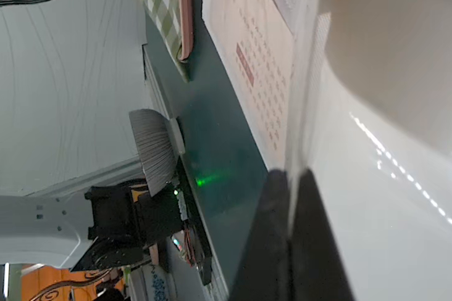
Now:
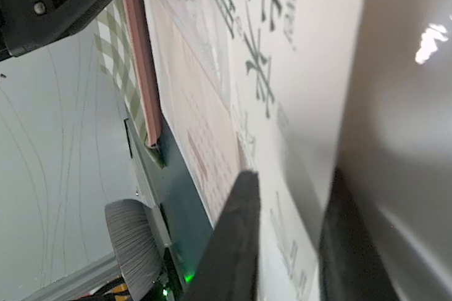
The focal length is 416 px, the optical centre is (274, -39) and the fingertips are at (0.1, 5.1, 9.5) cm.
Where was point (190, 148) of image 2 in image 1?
[236, 60]
